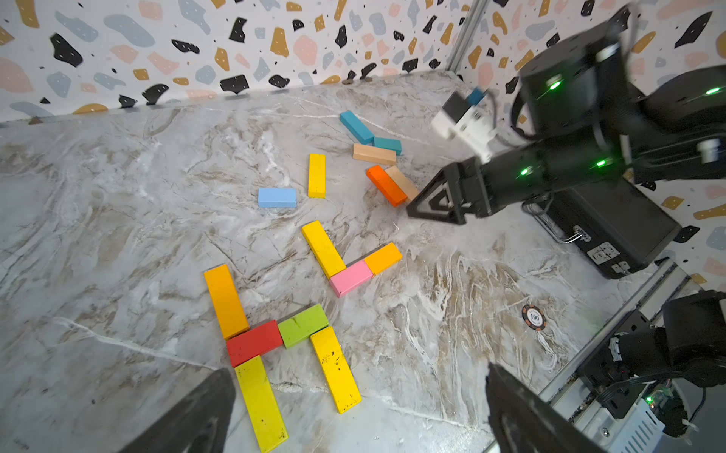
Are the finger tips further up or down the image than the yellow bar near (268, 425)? Up.
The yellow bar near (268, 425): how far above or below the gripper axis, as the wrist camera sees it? 206 millimetres down.
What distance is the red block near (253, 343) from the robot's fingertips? ~257 millimetres.
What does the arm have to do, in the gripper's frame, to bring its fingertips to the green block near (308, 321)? 65 millimetres left, then 155 millimetres down, then 186 millimetres forward.
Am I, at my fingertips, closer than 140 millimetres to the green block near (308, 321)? No.
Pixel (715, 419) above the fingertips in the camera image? No.
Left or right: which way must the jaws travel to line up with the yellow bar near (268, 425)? Left.
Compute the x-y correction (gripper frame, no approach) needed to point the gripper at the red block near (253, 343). 127 millimetres left, then 159 millimetres down.
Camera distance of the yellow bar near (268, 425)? ~273 millimetres.
